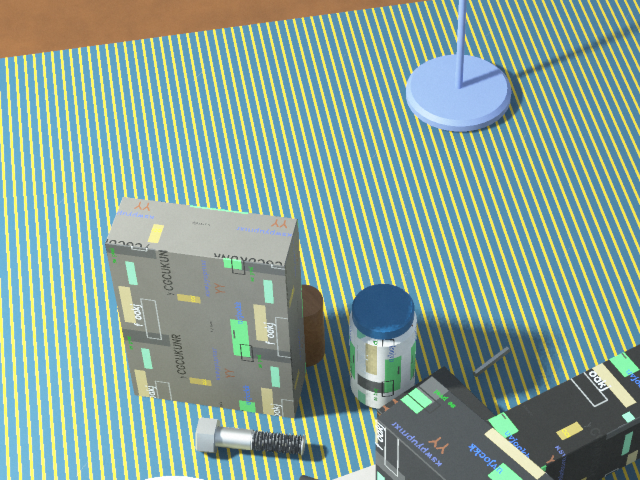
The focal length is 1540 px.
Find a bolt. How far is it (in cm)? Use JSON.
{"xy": [244, 439], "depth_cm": 144.5}
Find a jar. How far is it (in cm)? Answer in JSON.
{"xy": [382, 344], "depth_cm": 141.2}
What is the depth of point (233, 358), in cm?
143.3
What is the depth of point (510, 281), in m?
1.596
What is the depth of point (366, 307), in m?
1.418
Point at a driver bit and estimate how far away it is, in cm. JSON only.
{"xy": [491, 361], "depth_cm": 152.0}
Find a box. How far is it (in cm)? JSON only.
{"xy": [210, 305], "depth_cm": 138.0}
